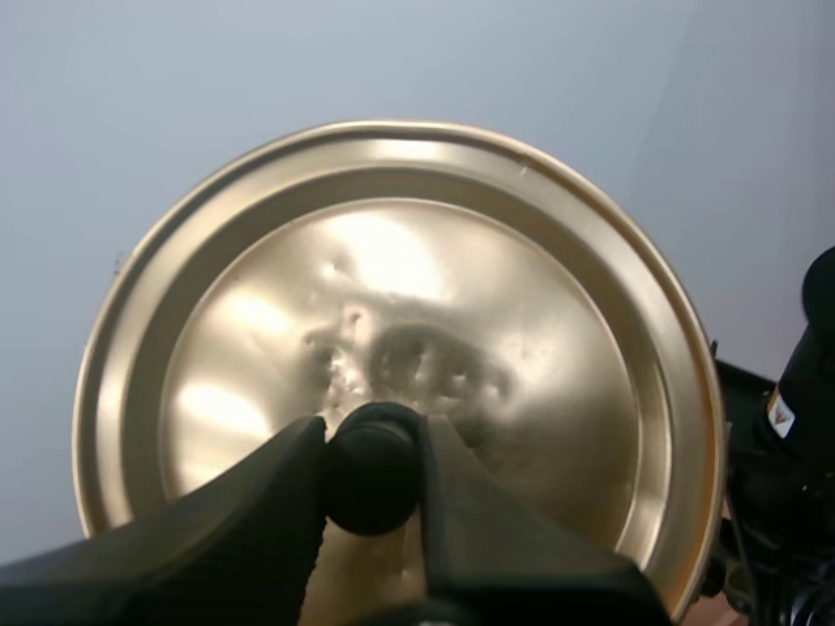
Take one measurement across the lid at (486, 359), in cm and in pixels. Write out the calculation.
Real span ~ 16.6 cm
Edge pixels: (104, 305), (719, 392)
Span in pixels = sqrt((719 - 104)**2 + (392 - 305)**2) = 621 px
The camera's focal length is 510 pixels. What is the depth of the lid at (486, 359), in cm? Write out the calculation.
Distance from the camera = focal length * real span / span in pixels = 510 * 16.6 / 621 = 13.6 cm
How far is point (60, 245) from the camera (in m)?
0.362
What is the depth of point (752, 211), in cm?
55.5
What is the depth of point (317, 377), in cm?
14.5
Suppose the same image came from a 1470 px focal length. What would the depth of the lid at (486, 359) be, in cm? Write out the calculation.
Distance from the camera = focal length * real span / span in pixels = 1470 * 16.6 / 621 = 39.3 cm
